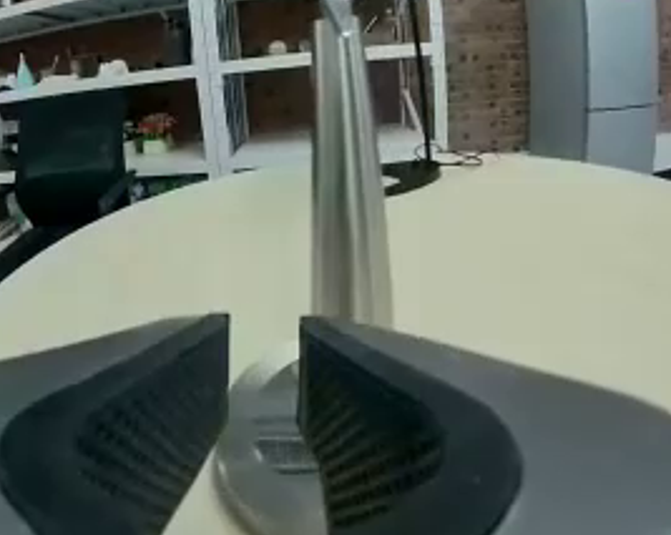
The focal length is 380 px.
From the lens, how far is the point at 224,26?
134.3 cm

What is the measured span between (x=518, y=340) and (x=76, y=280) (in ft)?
1.46

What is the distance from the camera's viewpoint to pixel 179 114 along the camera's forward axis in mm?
1863

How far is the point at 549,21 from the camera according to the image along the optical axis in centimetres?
160.2

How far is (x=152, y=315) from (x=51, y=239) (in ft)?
3.63

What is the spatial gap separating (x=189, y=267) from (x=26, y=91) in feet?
5.55

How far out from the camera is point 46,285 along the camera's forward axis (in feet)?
1.22

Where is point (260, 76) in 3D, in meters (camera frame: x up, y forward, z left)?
(1.039, 1.867, 0.402)

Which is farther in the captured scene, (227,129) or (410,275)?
(227,129)

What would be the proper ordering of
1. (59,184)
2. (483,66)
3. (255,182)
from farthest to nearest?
(483,66) → (59,184) → (255,182)

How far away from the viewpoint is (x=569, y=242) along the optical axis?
43.8 centimetres

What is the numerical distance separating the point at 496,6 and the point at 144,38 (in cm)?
205.7

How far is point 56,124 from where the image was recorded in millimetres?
1115

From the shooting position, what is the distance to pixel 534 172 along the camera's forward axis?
67.4 cm

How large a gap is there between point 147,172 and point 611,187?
1.58m

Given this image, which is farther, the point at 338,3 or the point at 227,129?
the point at 227,129

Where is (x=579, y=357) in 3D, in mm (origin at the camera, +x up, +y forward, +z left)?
(-76, 280, -181)

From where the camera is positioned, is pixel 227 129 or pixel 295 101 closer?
pixel 227 129

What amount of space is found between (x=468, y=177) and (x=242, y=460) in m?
0.62

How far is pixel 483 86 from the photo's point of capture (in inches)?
78.15

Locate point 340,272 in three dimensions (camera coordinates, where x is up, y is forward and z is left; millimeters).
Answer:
(-2, 164, -2)

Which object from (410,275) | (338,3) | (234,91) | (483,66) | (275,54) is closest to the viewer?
(338,3)

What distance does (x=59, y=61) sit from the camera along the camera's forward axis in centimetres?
138.6
